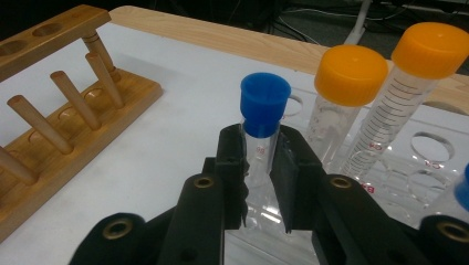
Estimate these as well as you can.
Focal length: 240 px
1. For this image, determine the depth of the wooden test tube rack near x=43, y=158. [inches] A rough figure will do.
About 8in
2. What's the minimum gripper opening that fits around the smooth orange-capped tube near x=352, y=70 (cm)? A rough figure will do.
About 2cm
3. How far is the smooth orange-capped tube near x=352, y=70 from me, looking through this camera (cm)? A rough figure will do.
About 7cm
